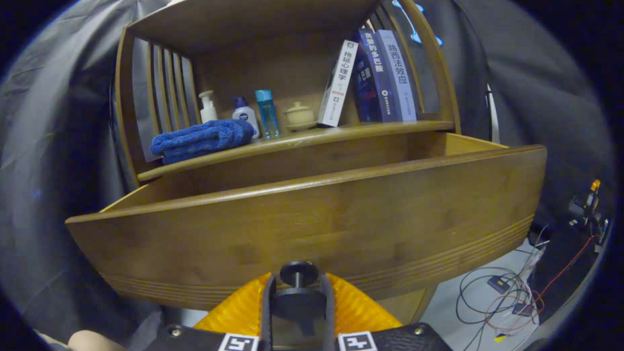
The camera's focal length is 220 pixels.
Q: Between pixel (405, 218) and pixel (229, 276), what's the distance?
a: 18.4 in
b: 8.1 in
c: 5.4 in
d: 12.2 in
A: c
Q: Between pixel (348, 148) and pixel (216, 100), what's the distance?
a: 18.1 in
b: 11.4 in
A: a
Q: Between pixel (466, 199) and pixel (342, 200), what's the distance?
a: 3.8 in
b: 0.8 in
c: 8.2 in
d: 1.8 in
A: a
